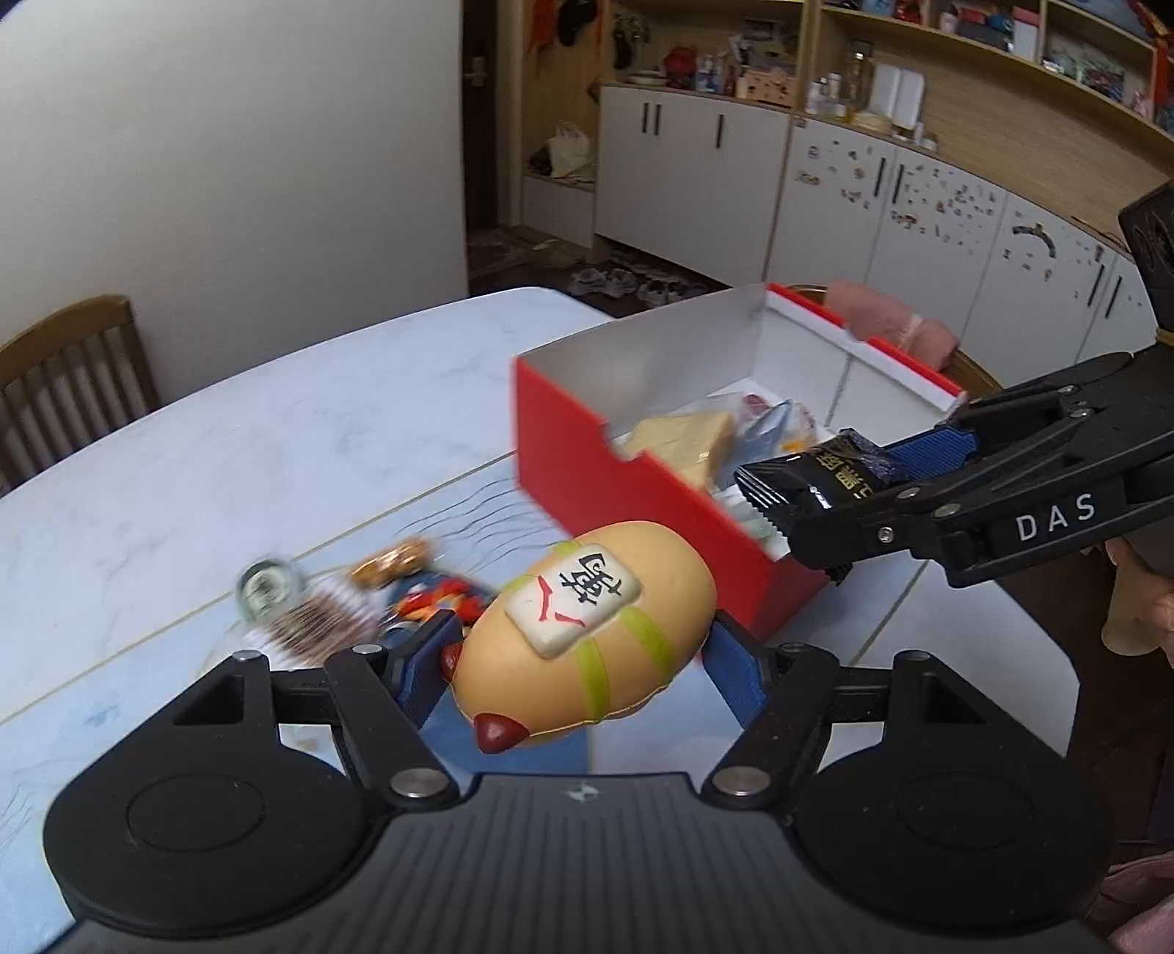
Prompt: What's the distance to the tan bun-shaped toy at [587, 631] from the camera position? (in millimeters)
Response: 116 millimeters

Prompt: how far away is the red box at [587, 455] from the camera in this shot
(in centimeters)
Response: 31.0 centimeters

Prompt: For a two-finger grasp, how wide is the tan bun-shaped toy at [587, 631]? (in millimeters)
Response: 41 millimeters

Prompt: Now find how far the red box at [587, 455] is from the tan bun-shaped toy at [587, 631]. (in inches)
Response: 7.9 inches

